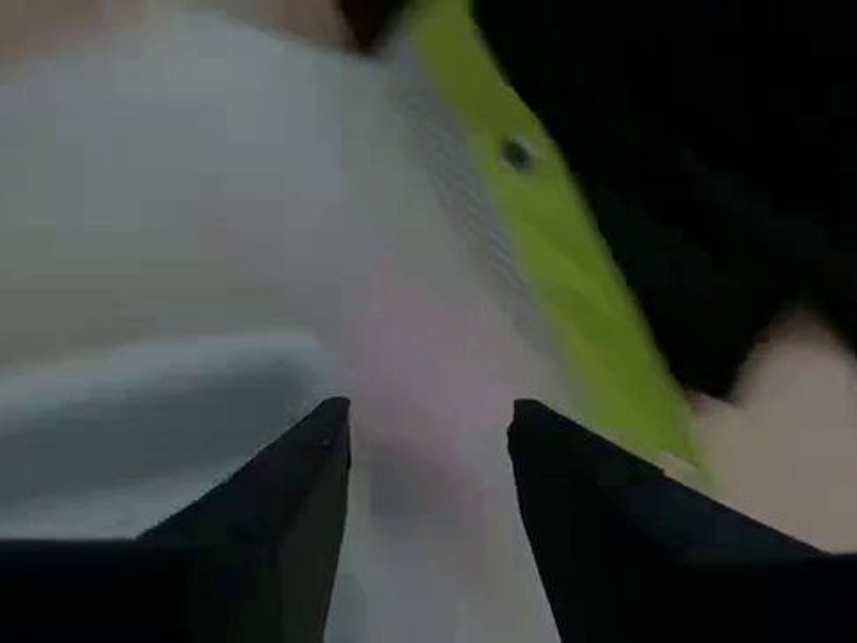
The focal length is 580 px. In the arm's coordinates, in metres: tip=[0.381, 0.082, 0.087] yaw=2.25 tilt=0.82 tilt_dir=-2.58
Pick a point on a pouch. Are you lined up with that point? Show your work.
Pouch: at (102, 322)
Where the gripper would land if lowered vertically: (373, 495)
Offset right in the image ≈ -0.091 m
Offset up in the image ≈ 0.054 m
Image right, in the arm's axes = (cos(yaw), sin(yaw)) = (cos(2.25), sin(2.25)) = (-0.628, 0.778)
Image up, in the arm's axes = (-sin(yaw), cos(yaw)) = (-0.778, -0.628)
Move = offset right × image right + offset up × image up = -0.091 × (-0.628, 0.778) + 0.054 × (-0.778, -0.628) = (0.015, -0.105) m
Target = tip + move = (0.381, 0.082) + (0.015, -0.105) = (0.396, -0.023) m
Distance to move = √(0.015² + (-0.105)²) = 0.106 m
Lined up (within 0.02 m)? 0.106 ≥ 0.02, so no
